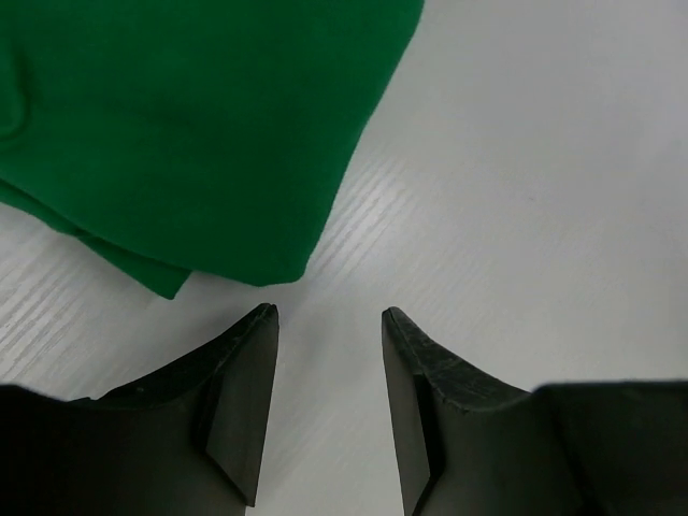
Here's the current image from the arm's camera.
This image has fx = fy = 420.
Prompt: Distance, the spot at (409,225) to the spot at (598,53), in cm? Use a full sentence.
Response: Between the spot at (409,225) and the spot at (598,53), the distance is 15 cm.

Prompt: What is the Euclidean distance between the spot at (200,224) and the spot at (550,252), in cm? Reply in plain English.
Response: Straight-line distance, the spot at (200,224) to the spot at (550,252): 19 cm.

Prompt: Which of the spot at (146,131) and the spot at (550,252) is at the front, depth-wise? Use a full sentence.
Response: Between the spot at (146,131) and the spot at (550,252), the lens is nearest to the spot at (146,131).

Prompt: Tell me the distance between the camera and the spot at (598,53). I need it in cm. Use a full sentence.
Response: The photo places the spot at (598,53) at a depth of 23 cm.

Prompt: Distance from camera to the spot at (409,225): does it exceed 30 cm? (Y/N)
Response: N

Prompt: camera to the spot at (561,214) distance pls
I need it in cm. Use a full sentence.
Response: Seen from the camera, the spot at (561,214) lies at a depth of 24 cm.

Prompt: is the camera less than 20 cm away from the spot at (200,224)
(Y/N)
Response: Y

